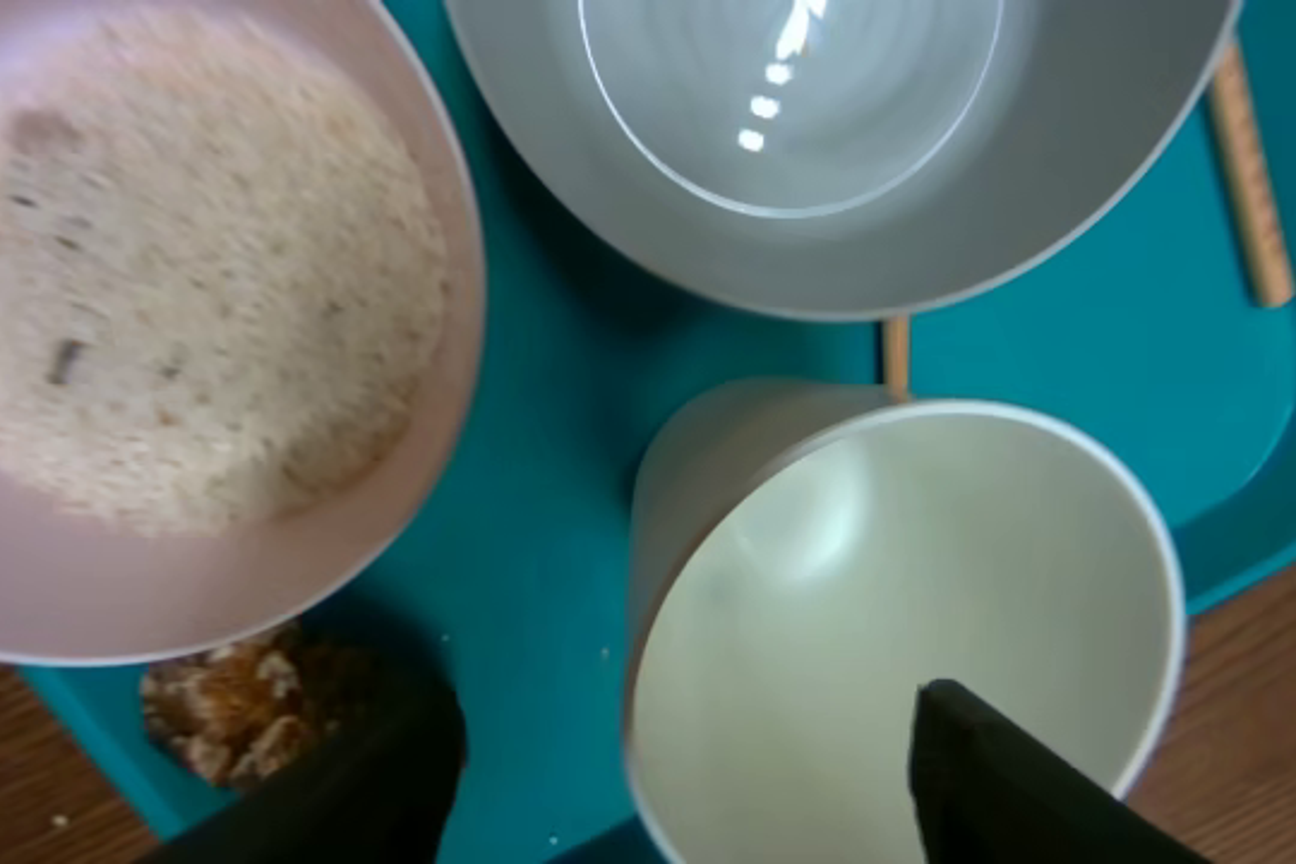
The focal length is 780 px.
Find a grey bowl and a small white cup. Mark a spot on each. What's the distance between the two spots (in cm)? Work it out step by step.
Grey bowl: pixel (831, 121), depth ≈ 15.9 cm
Small white cup: pixel (903, 598), depth ≈ 15.7 cm
Gap in the image plane ≈ 9.8 cm
Depth gap = 15.9 - 15.7 = 0.2 cm
Straight-line distance = √(gap in the image plane² + depth gap²) = √(9.8² + 0.2²) = 9.8 cm
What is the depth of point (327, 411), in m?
0.143
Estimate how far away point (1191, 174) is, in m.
0.181
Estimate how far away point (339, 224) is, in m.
0.138
